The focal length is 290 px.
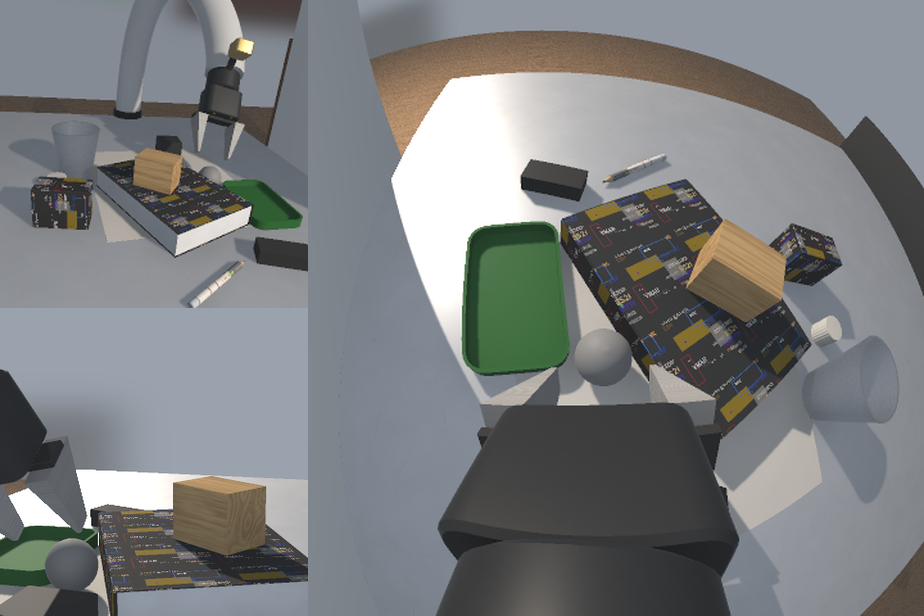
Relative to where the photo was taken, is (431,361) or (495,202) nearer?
(431,361)

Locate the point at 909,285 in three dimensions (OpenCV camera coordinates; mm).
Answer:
(658, -51, 413)

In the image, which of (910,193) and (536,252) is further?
(910,193)

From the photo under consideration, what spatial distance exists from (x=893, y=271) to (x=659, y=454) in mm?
676

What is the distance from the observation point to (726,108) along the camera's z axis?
18.89 inches

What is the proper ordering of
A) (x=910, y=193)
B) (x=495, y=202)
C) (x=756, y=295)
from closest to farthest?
1. (x=756, y=295)
2. (x=495, y=202)
3. (x=910, y=193)

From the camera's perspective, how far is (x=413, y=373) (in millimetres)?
197

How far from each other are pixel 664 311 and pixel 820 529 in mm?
310

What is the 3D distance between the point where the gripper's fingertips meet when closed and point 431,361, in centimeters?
14.9

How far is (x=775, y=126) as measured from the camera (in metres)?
0.507

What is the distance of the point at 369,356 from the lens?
0.191m

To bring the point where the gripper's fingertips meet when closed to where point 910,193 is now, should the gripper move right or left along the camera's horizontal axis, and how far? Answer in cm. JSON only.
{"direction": "right", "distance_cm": 74.9}

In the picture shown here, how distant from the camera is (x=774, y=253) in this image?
0.206m

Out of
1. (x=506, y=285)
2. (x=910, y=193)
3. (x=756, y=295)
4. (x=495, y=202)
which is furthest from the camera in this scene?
(x=910, y=193)

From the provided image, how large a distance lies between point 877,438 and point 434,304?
1.801 ft

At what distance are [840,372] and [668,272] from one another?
18.6 centimetres

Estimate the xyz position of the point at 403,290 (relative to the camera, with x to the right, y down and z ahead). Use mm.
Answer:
(-198, -16, 220)

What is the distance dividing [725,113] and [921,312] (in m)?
0.616

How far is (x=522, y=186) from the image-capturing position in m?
0.283

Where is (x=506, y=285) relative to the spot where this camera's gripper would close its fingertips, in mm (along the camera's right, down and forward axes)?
(-88, -62, 66)

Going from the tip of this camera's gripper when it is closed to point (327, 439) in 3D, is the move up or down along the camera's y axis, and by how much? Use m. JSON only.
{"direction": "down", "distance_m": 0.158}

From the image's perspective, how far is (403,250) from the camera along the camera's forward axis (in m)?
0.235

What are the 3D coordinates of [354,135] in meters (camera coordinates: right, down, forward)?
(-0.481, -0.316, 0.310)

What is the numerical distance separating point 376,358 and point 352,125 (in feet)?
1.543

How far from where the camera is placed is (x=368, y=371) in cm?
18.6

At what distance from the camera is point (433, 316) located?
0.219m

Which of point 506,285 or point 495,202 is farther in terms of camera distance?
point 495,202
